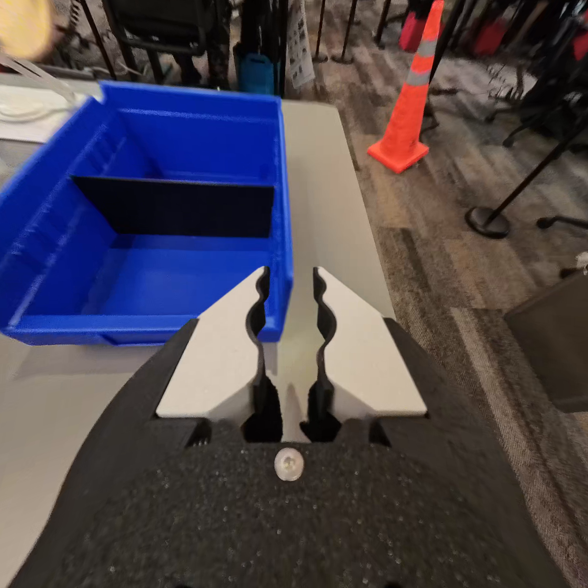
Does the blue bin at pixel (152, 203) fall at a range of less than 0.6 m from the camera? Yep.
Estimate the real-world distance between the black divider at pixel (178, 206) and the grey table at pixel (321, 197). The segment joining the black divider at pixel (178, 206) and the grey table at pixel (321, 197) has a length of 0.207 m.
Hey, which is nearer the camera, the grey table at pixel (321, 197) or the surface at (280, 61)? In this photo, of the grey table at pixel (321, 197) and the surface at (280, 61), the one closer to the camera is the grey table at pixel (321, 197).
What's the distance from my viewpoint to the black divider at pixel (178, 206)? The depth of the black divider at pixel (178, 206) is 0.270 m.
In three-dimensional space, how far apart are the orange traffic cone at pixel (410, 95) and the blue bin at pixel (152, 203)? The distance from the orange traffic cone at pixel (410, 95) to the blue bin at pixel (152, 203) is 1.688 m.
